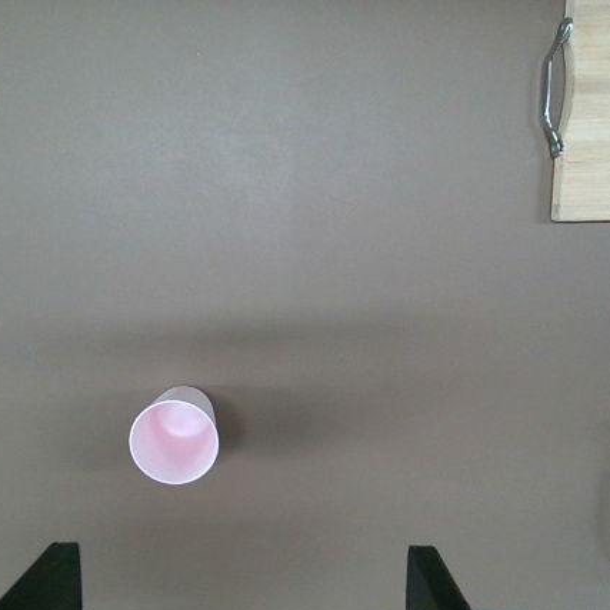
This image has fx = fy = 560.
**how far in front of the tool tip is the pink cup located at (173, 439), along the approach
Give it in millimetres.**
371 mm

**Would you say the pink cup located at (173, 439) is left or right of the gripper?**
left

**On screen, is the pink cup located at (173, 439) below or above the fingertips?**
above

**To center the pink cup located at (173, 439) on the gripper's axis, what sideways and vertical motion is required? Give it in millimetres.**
left 95 mm, down 58 mm

